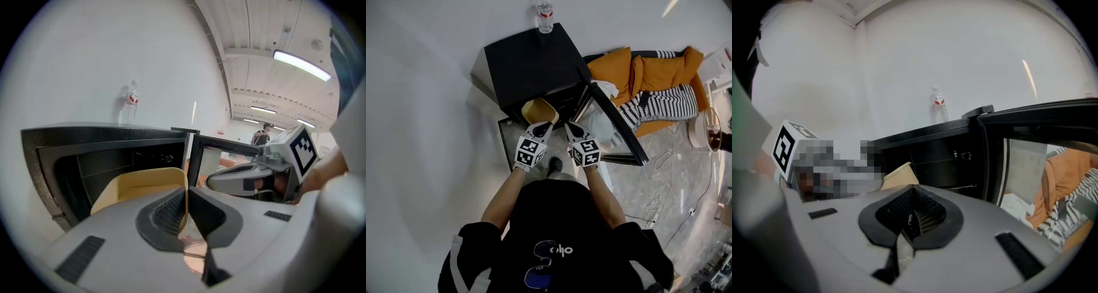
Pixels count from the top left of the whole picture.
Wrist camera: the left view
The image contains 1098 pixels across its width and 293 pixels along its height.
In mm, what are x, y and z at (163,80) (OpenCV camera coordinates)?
(-151, -481, 538)

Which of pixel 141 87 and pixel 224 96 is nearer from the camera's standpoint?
pixel 141 87

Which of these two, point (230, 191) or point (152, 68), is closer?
point (230, 191)

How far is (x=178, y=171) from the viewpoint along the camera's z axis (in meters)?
0.14

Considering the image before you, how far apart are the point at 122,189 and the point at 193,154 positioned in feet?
0.73

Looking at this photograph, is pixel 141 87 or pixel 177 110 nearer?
pixel 141 87

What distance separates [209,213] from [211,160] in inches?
10.13

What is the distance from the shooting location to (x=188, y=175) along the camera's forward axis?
304mm

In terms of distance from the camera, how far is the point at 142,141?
14.9cm

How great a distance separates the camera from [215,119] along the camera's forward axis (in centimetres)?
219.5

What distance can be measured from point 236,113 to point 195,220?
559.4 centimetres

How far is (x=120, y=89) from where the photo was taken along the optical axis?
32.9cm

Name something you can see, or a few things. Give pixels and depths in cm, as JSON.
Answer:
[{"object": "container", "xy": [141, 183], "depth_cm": 15.1}]

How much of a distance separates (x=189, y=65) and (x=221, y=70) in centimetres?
182.8

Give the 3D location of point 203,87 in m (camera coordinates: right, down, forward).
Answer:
(0.293, -0.875, 1.133)

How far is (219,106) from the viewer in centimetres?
224.2

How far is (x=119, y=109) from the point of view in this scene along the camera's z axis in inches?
14.17

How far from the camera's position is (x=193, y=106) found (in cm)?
100.5
